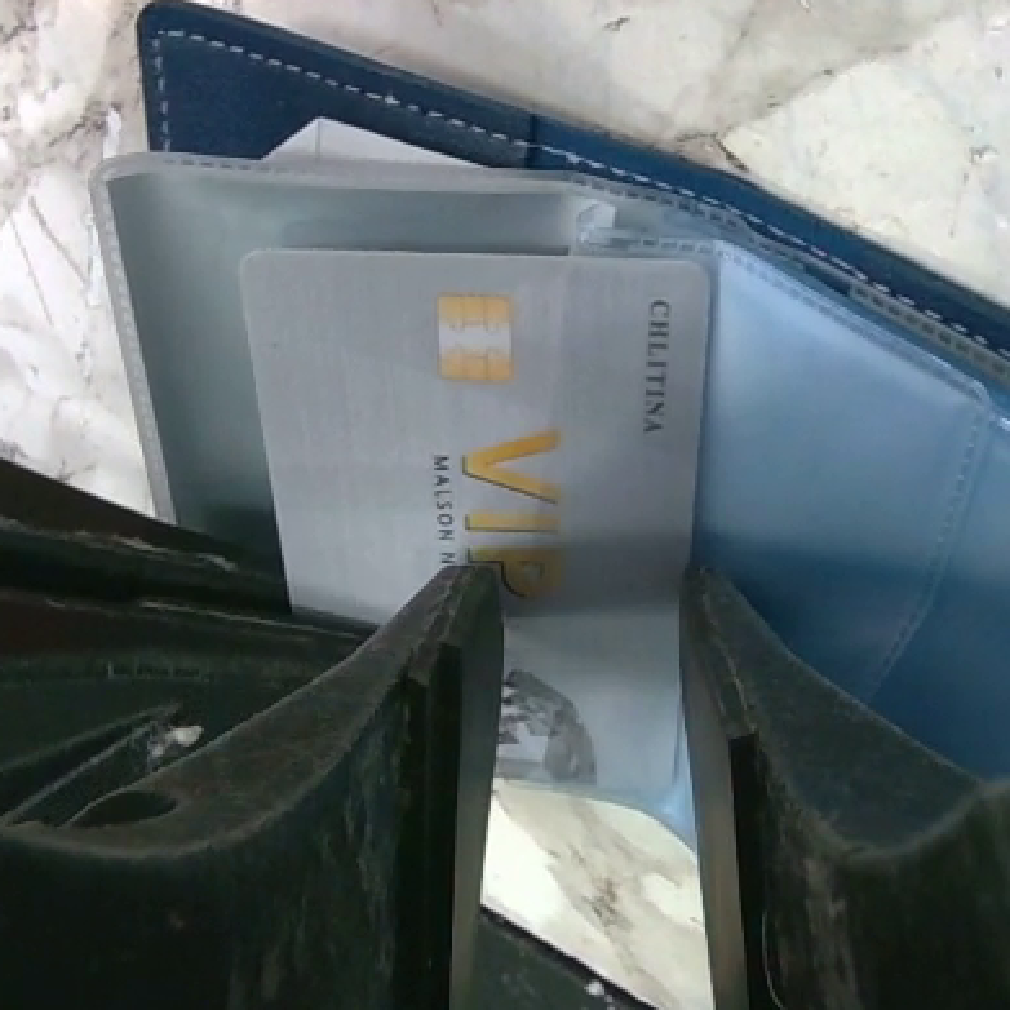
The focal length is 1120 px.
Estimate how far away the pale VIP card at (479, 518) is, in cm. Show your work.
Physical size: about 5.3 cm
Opposite edges: (277, 510), (690, 528)
Size in pixels = sqrt((690 - 277)^2 + (528 - 510)^2) = 413 px
Depth = focal length * physical size / size in pixels = 1120 * 5.3 / 413 = 14.4 cm
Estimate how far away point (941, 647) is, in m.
0.123
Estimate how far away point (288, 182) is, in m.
0.134
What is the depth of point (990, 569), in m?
0.116
